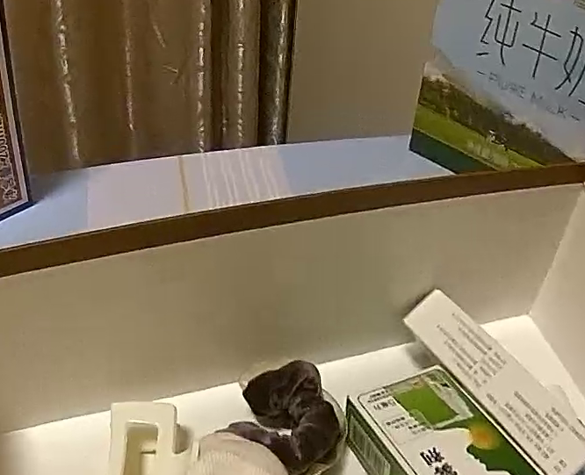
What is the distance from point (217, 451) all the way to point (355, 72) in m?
0.899

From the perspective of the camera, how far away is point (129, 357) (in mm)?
296

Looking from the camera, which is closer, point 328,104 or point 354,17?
point 354,17

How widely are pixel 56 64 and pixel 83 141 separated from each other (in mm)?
207

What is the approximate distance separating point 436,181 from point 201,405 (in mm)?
161

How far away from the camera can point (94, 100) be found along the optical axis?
137.0 centimetres

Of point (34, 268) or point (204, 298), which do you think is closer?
point (34, 268)

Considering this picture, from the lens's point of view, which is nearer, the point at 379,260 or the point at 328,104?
the point at 379,260

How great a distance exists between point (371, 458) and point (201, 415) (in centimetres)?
8.9

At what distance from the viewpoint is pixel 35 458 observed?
29.0 centimetres

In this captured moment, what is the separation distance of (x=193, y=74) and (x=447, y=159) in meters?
0.929

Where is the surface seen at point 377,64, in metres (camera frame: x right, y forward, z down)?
(0.128, 0.958, -0.261)

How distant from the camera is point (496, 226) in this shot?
0.327 meters

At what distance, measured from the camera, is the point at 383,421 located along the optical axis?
11.34 inches

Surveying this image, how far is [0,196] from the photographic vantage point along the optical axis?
417mm

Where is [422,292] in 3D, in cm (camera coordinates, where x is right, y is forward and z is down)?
(6.9, 34.2, 2.8)

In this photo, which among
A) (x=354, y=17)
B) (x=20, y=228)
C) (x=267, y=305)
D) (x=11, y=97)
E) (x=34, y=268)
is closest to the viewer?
(x=34, y=268)

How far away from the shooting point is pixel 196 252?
26.9 cm

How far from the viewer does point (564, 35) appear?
402mm

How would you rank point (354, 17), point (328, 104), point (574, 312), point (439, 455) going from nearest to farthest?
point (439, 455)
point (574, 312)
point (354, 17)
point (328, 104)

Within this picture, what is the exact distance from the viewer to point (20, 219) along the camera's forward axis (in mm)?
430

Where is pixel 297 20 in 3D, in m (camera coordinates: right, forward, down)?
(0.015, 1.305, -0.449)

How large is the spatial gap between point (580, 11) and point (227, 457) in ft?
1.158
